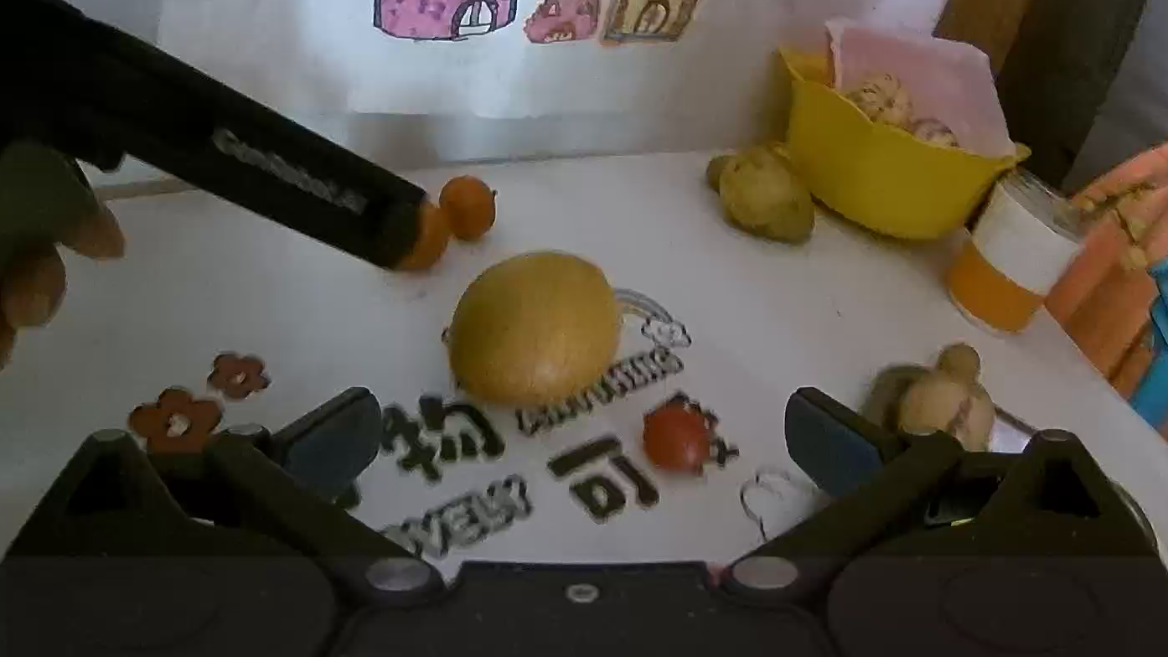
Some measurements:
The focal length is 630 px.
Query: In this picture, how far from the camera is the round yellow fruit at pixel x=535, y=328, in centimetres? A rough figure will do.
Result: 20
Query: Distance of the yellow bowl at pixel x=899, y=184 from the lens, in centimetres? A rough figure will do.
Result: 40
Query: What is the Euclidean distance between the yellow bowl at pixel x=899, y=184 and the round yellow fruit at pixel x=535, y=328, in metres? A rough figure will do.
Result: 0.32
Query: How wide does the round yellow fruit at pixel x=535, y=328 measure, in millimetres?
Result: 58
